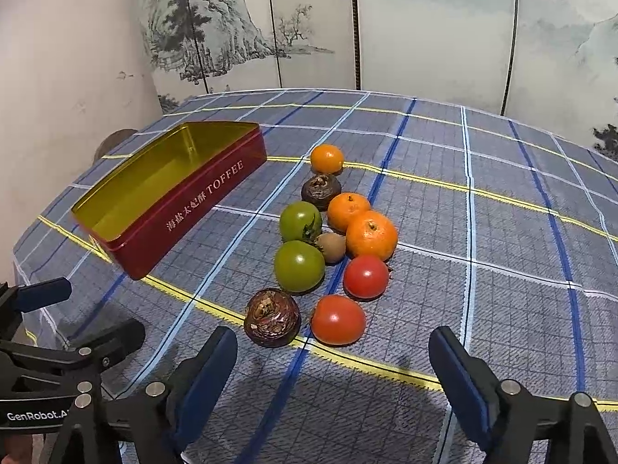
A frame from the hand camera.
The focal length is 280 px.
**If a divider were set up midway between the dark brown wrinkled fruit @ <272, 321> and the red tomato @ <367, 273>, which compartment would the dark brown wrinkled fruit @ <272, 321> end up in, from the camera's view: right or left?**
left

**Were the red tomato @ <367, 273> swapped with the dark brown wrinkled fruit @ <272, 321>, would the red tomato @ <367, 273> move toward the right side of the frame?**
no

